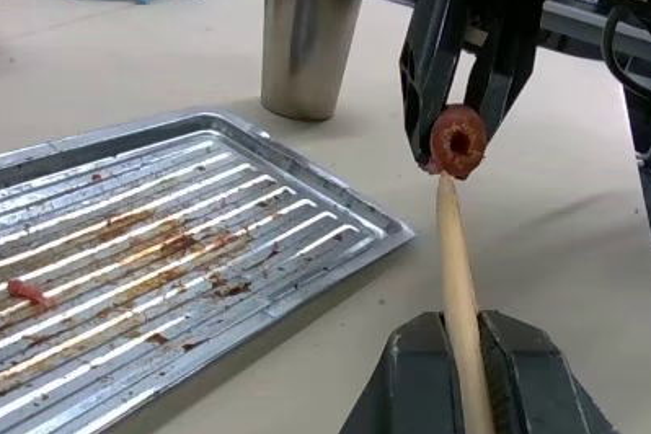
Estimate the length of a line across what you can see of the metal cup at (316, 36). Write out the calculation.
Physical size: about 5.4 cm
Edge pixels: (263, 35), (352, 37)
Size in pixels = sqrt((352 - 263)^2 + (37 - 35)^2) = 89 px
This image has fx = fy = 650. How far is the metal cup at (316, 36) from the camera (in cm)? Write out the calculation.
Depth = focal length * physical size / size in pixels = 650 * 5.4 / 89 = 39.4 cm
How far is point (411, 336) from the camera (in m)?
0.08
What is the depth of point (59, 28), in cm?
44.7
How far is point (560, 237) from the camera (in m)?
0.35
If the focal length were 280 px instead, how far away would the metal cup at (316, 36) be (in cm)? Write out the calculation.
Depth = focal length * physical size / size in pixels = 280 * 5.4 / 89 = 17.0 cm
